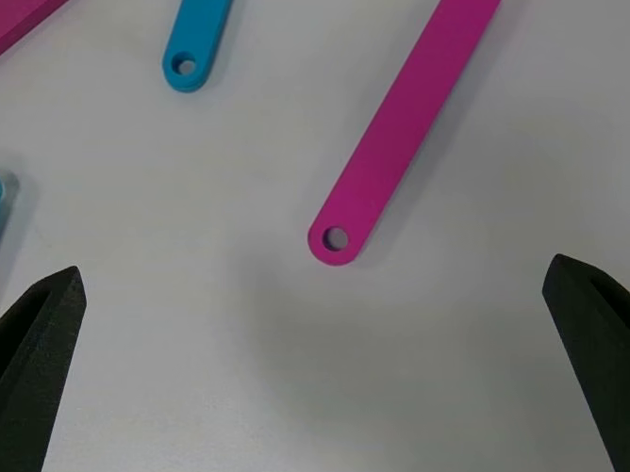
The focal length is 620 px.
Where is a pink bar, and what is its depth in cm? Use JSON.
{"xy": [449, 40], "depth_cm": 22.3}
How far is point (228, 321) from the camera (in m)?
0.232
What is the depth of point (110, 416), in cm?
23.2
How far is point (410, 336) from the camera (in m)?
0.224
